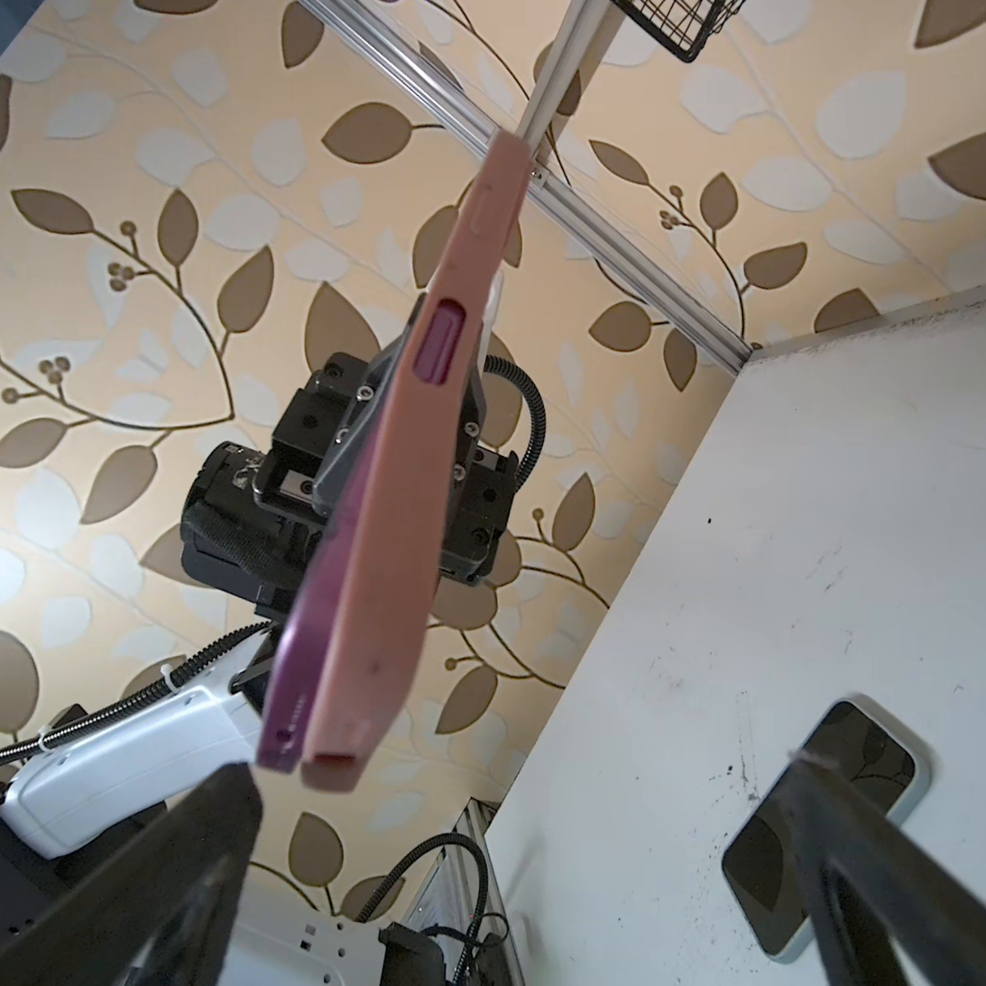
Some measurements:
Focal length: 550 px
The gripper's remaining advance to be level with the pink case located at 396,512 is 0.6 cm.
Centering the claw on the pink case located at 396,512 means moving it 1.7 cm left and 4.9 cm up.
